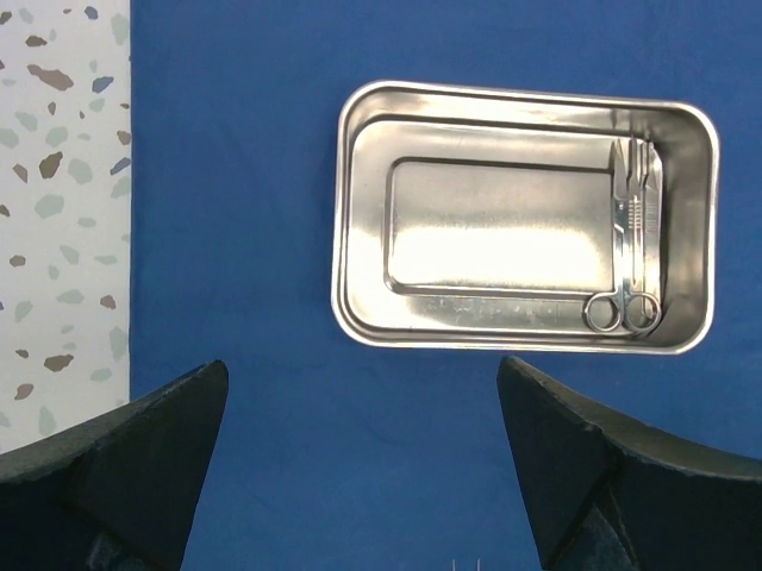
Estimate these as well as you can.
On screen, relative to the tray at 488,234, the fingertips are lower.
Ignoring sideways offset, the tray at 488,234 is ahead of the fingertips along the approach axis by 0.16 m.
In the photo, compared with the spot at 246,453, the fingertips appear higher.
